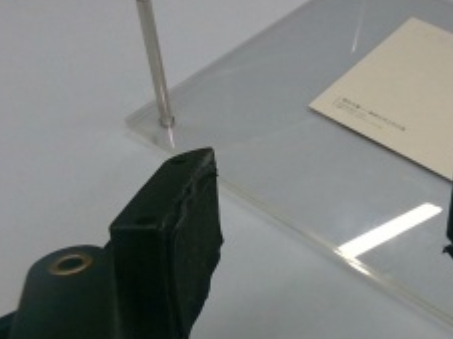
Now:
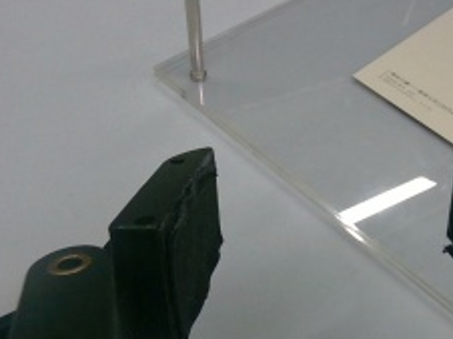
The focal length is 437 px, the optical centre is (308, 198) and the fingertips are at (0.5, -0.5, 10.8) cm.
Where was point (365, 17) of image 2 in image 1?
[316, 49]
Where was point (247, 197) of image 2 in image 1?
[232, 232]
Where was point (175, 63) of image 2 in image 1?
[144, 112]
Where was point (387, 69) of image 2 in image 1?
[339, 95]
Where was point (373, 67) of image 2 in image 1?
[326, 95]
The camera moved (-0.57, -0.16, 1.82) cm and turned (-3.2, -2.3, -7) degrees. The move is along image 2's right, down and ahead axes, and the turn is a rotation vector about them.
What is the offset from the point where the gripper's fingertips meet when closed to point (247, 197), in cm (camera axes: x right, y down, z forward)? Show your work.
In image 1: (232, 232)
Lens distortion: small
With the camera's turn undone = (232, 232) rotated by (3.2, 2.3, 7) degrees = (248, 199)
Shift in y = 199 - 197 = 2 px, too small to triangulate
Estimated depth ≈ 17.4 cm
Right of the camera = (x - centre x) × depth / focal length = (247 - 308) × 17.4 / 437 = -2.4 cm
Down from the camera = (y - centre y) × depth / focal length = (197 - 198) × 17.4 / 437 = 0.0 cm
Offset = (right, down, depth) - fingertips = (-2.4, 0.0, 17.4) - (0.5, -0.5, 10.8) = (-2.9, 0.5, 6.6) cm
Would the fingertips close on that exact spot? no
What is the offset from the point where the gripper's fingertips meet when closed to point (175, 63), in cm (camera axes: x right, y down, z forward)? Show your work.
In image 1: (144, 112)
Lens distortion: small
With the camera's turn undone = (144, 112) rotated by (3.2, 2.3, 7) degrees = (175, 69)
Shift in y = 69 - 63 = 6 px, too small to triangulate
Estimated depth ≈ 21.7 cm
Right of the camera = (x - centre x) × depth / focal length = (175 - 308) × 21.7 / 437 = -6.6 cm
Down from the camera = (y - centre y) × depth / focal length = (63 - 198) × 21.7 / 437 = -6.7 cm
Offset = (right, down, depth) - fingertips = (-6.6, -6.7, 21.7) - (0.5, -0.5, 10.8) = (-7.1, -6.2, 10.9) cm
Would the fingertips close on that exact spot? no
